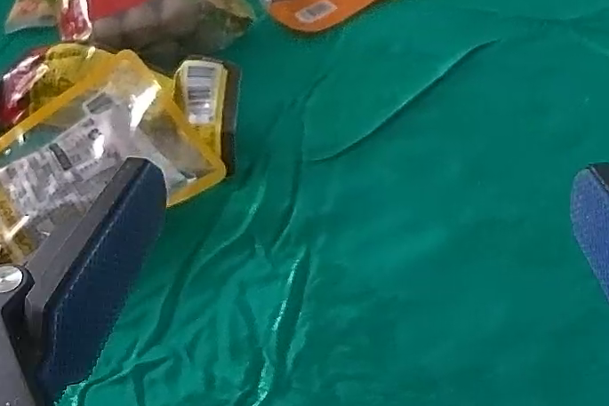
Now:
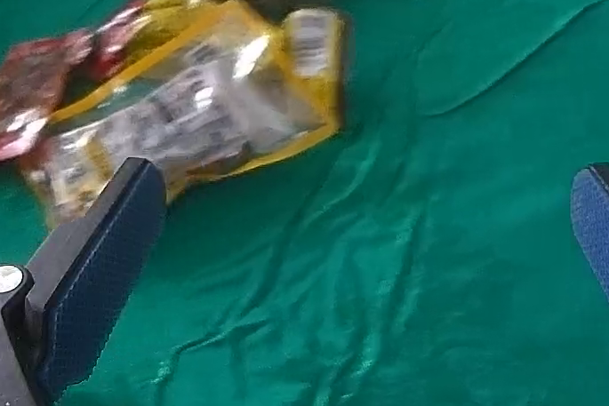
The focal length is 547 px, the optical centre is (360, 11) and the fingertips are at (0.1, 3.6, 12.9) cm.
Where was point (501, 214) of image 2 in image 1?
[384, 254]
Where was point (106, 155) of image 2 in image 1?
[9, 201]
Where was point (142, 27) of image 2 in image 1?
[42, 75]
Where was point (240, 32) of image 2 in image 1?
[133, 81]
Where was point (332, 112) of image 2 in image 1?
[220, 159]
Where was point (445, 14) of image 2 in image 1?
[332, 61]
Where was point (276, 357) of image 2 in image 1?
[175, 393]
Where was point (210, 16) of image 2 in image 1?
[105, 65]
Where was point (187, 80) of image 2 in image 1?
[84, 128]
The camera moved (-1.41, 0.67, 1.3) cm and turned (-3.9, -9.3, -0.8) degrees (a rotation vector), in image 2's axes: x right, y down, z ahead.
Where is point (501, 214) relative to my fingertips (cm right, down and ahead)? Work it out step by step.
Match in image 1: (384, 254)
Lens distortion: too large to triangulate
Depth: about 22.5 cm
Right of the camera: about 6.2 cm
Down from the camera: about 9.0 cm
From the fingertips = (right, down, depth) - fingertips = (6.2, 9.0, 22.5) - (0.1, 3.6, 12.9) = (6.1, 5.4, 9.6) cm
Between the fingers? no
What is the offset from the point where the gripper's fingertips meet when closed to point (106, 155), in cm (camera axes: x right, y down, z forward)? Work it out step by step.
Match in image 1: (9, 201)
Lens distortion: too large to triangulate
Depth: about 22.8 cm
Right of the camera: about -11.8 cm
Down from the camera: about 6.6 cm
From the fingertips = (right, down, depth) - fingertips = (-11.8, 6.6, 22.8) - (0.1, 3.6, 12.9) = (-11.9, 3.0, 9.9) cm
Between the fingers? no
